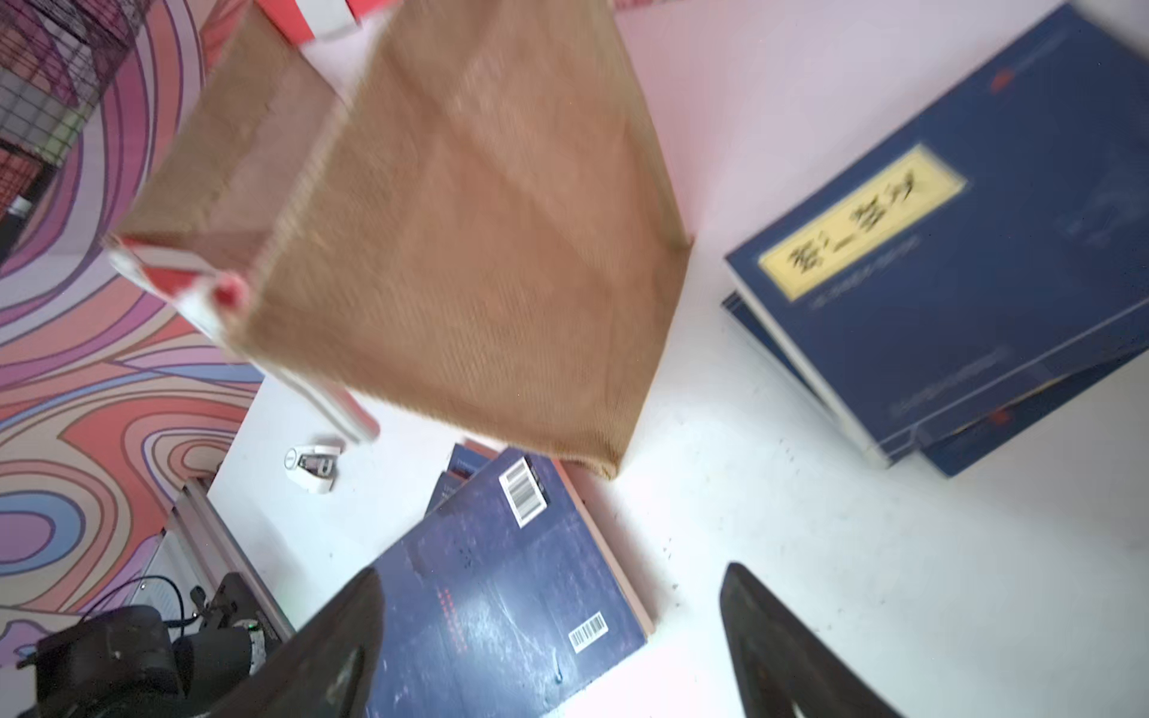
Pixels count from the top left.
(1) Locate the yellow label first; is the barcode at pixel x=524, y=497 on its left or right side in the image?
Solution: left
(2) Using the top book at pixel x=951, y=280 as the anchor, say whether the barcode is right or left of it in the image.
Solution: left
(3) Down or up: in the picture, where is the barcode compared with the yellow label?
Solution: down
